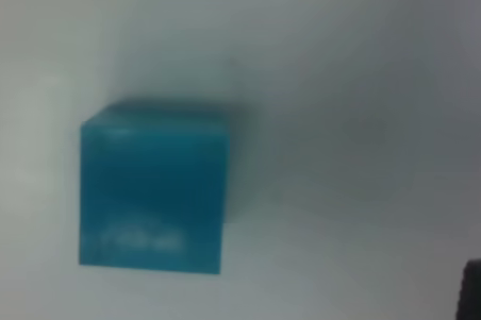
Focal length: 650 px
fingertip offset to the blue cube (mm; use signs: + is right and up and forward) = [-3, 1, 60]
